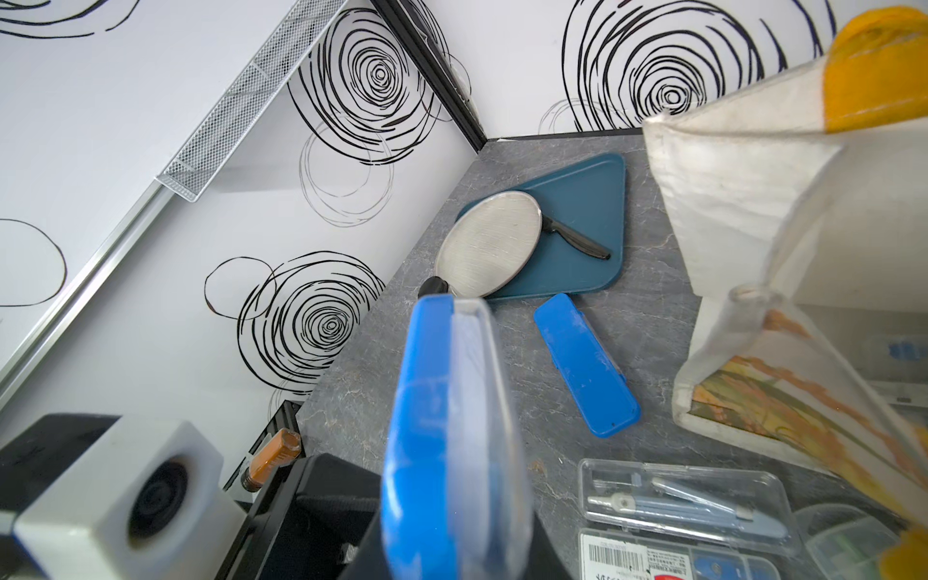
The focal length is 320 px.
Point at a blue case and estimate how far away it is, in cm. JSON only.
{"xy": [610, 409], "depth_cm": 30.5}
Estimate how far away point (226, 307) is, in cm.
61.8
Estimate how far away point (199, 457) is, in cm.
10.2
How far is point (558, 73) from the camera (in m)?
0.541
